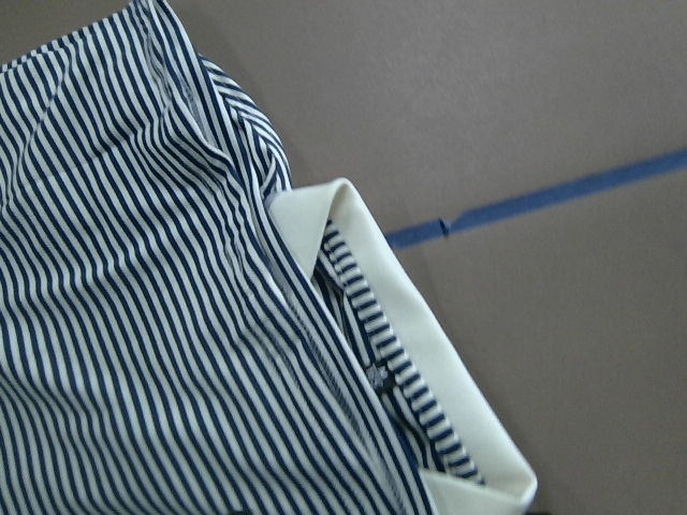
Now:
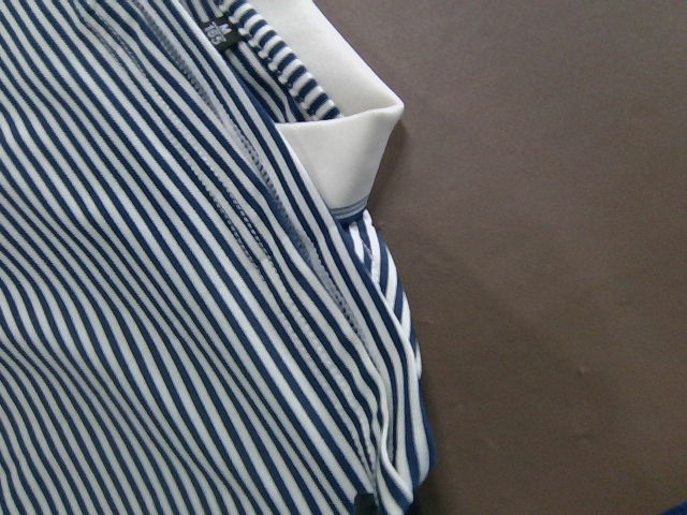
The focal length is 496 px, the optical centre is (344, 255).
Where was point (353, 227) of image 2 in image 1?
out of view
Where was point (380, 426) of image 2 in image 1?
out of view
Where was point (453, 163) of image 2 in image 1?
out of view
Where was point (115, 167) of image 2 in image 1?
out of view
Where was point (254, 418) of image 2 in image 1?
out of view
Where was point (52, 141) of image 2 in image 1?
out of view
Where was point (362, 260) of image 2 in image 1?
out of view
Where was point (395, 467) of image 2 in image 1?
out of view
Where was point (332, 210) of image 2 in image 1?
out of view
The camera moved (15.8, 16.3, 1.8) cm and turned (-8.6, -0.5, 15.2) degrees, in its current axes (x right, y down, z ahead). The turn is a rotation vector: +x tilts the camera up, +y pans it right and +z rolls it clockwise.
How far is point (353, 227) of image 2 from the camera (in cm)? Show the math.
Match in image 1: out of view, so can't triangulate
Depth ≈ 18.8 cm
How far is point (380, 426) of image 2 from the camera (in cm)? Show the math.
Match in image 1: out of view, so can't triangulate
Depth ≈ 17.1 cm
